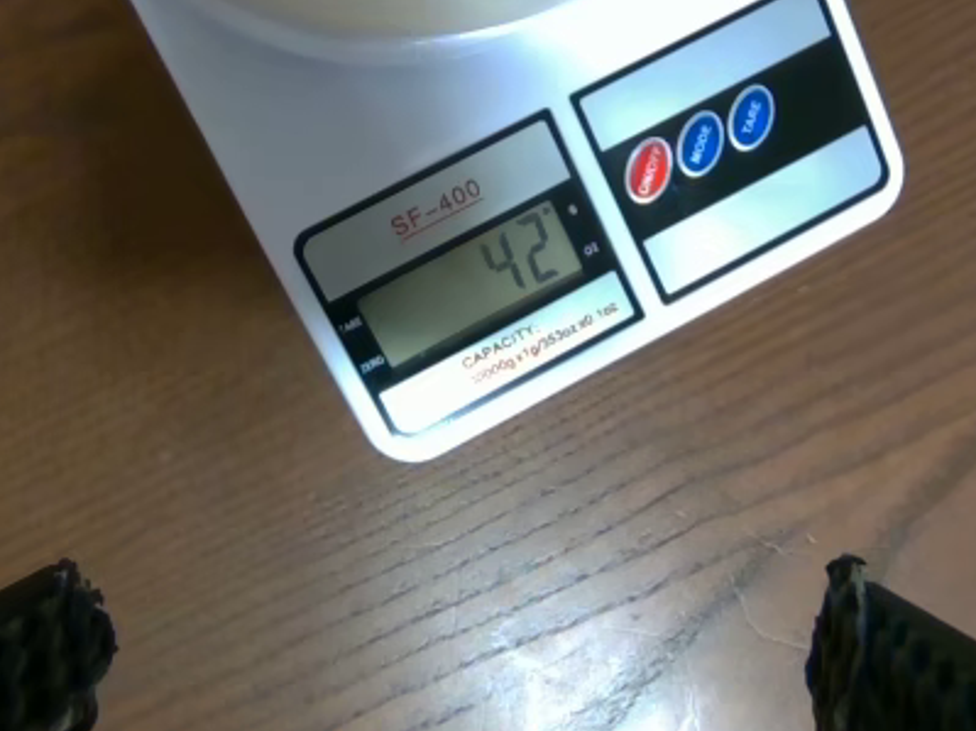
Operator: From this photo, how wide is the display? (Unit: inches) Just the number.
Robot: 0.7
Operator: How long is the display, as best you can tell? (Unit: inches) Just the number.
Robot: 2.1
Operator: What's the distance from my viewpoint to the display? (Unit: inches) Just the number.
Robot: 7.5
